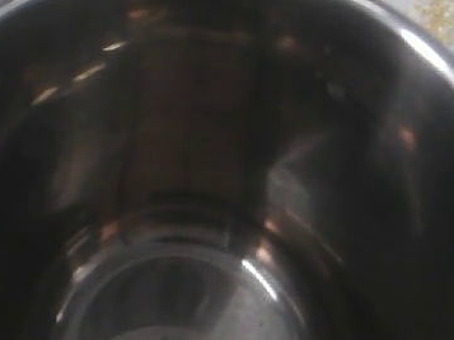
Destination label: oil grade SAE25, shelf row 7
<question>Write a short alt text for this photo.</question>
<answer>A close-up view into a shiny, round metal container with blurry reflections on its inner wall.</answer>
<question>How far is the empty steel cup seen at (197, 188) from the end of the gripper fingers?</question>
<answer>Close to 0.7 inches.</answer>
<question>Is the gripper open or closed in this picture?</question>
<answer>It can't be determined, because no gripper fingers or jaws are clearly visible.</answer>
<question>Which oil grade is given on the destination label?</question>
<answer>SAE25</answer>
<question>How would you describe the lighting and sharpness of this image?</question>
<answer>Dim and blurry, with bright glints</answer>
